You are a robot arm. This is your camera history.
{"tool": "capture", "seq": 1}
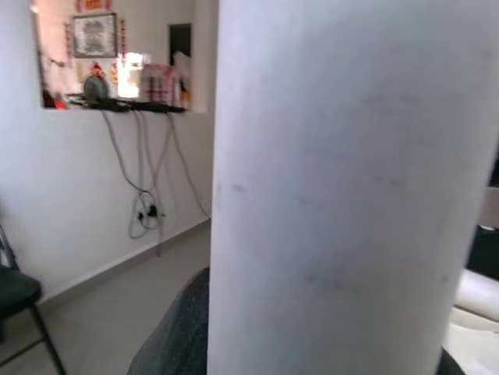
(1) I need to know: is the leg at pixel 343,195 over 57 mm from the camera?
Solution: no
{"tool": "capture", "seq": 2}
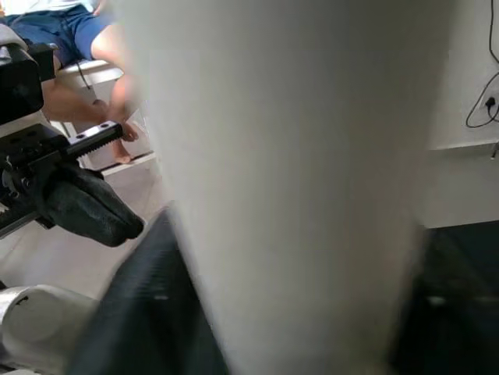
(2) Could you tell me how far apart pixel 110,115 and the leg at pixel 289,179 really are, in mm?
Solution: A straight line from pixel 110,115 to the leg at pixel 289,179 would be 1059 mm long.
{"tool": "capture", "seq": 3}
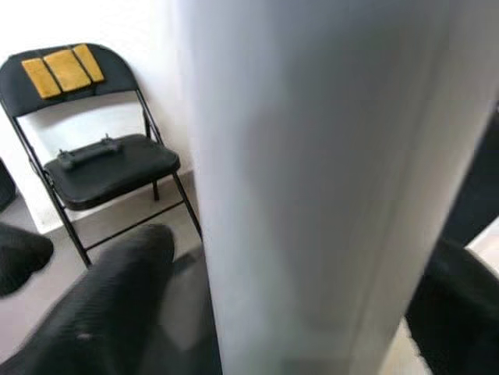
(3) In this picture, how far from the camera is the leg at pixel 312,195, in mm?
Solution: In this image, the depth of the leg at pixel 312,195 is roughly 47 mm.
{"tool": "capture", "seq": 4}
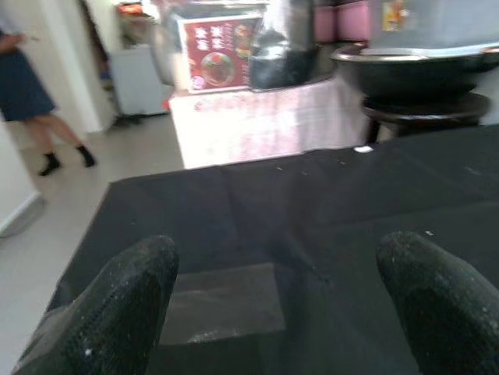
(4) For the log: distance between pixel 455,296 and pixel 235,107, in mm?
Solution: The 3D distance between pixel 455,296 and pixel 235,107 comes to 861 mm.
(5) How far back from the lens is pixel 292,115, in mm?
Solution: From the viewpoint of this photo, pixel 292,115 is 927 mm away.
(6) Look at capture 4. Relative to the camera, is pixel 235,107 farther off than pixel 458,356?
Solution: yes
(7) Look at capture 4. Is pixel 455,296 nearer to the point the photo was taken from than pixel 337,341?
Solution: yes
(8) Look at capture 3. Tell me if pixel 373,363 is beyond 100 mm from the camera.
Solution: no
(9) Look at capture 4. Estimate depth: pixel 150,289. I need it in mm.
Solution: Looking through the camera, pixel 150,289 is about 78 mm away.
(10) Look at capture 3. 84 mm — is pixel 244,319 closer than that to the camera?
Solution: yes
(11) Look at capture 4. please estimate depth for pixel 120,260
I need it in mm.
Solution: The camera's distance to pixel 120,260 comes out to 77 mm.
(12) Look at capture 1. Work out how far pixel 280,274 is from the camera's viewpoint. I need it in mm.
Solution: The depth of pixel 280,274 is 45 mm.
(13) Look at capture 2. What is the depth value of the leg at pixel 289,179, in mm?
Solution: Measured from the camera, the leg at pixel 289,179 is 50 mm away.
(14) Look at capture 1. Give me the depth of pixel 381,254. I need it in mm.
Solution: The camera sees pixel 381,254 at a depth of 41 mm.
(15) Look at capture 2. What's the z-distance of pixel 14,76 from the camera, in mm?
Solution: The camera depth at pixel 14,76 is 175 mm.
